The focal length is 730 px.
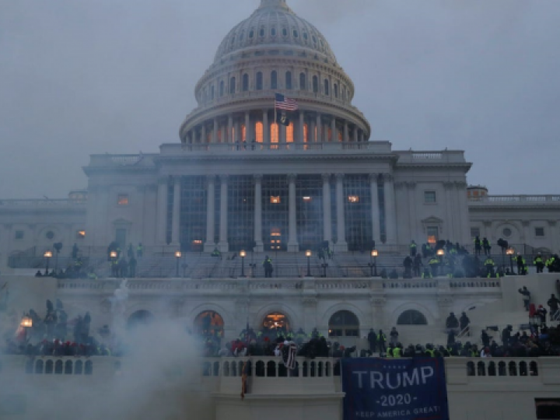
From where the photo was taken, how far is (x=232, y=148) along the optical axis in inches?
2701

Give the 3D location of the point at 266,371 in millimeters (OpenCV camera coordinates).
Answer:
(-396, 4691, 21357)

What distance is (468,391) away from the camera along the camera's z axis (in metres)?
22.5

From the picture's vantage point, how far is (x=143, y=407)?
21596 mm

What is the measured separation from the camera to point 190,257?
5742 cm

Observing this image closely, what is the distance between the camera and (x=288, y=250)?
6341cm

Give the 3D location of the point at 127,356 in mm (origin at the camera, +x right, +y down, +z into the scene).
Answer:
(-4693, 4502, 22528)

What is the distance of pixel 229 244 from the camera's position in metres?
64.7

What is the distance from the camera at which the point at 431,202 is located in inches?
2684

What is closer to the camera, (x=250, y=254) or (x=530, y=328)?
(x=530, y=328)

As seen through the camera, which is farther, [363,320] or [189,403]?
[363,320]

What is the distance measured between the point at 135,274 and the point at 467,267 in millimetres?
20185

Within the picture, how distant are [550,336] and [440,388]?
17.8ft

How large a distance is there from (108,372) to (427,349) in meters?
10.3

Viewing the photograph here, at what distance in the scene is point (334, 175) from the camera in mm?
66601

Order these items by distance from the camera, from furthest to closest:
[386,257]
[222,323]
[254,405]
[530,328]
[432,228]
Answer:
[432,228]
[386,257]
[222,323]
[530,328]
[254,405]

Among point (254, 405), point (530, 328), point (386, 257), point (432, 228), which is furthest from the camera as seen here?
point (432, 228)

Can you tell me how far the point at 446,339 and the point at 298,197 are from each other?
3392cm

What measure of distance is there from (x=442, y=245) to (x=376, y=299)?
556 inches

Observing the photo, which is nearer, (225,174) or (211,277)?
(211,277)

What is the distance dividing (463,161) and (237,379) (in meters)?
52.0

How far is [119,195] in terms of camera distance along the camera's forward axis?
68640 millimetres

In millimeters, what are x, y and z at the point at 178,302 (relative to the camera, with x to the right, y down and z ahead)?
(-5219, 4779, 37744)
